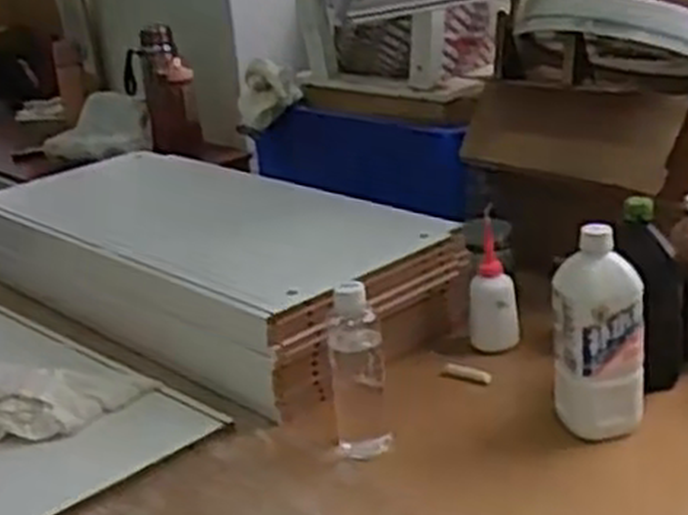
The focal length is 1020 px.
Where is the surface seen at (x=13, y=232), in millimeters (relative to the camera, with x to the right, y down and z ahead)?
(-564, -42, 1742)

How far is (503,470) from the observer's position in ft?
3.581

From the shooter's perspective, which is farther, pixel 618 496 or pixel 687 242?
pixel 687 242

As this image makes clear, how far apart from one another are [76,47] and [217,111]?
24.41 inches

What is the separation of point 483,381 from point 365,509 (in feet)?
0.941

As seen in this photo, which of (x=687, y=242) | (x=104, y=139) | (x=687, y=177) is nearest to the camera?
(x=687, y=242)

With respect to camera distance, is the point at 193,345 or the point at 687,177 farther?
the point at 193,345

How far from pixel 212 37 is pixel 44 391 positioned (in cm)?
122.3

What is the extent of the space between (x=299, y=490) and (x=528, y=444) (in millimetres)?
265

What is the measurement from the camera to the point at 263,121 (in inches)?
71.45

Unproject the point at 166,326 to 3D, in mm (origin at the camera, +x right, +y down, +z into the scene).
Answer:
(-308, 119, 1767)

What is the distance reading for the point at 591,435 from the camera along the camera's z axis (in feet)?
3.641

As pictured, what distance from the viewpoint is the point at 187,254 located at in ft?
4.952

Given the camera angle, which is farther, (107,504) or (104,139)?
(104,139)

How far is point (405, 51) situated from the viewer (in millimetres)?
1656

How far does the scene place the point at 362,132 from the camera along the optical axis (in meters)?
1.776

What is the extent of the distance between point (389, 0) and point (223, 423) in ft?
2.333

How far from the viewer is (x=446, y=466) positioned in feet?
3.602

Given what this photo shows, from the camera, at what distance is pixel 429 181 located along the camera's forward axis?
5.634ft

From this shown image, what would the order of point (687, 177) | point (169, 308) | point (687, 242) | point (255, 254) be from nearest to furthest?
point (687, 242), point (687, 177), point (255, 254), point (169, 308)

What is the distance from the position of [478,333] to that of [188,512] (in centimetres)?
47.7

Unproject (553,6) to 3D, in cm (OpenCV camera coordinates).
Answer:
(27.8, -33.3, 136.4)

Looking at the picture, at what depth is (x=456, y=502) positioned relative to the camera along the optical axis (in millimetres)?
1044
